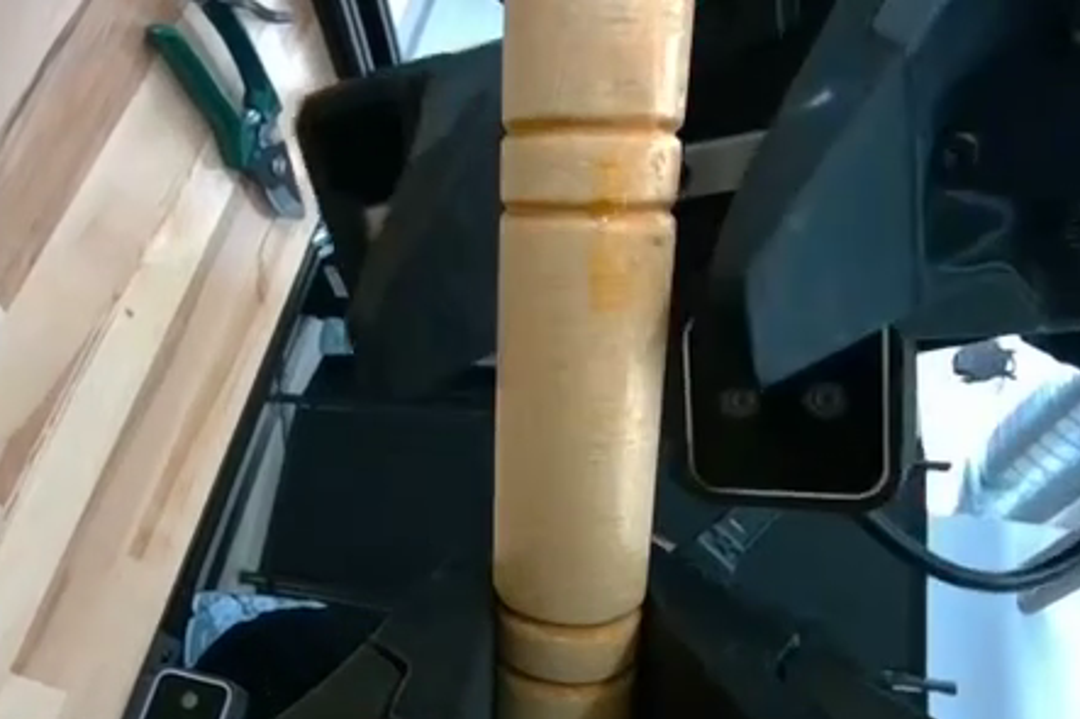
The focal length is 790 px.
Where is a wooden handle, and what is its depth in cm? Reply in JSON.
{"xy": [593, 49], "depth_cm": 6.8}
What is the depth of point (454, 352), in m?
0.11
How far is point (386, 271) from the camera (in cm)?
9.8
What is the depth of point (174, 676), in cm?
42.1
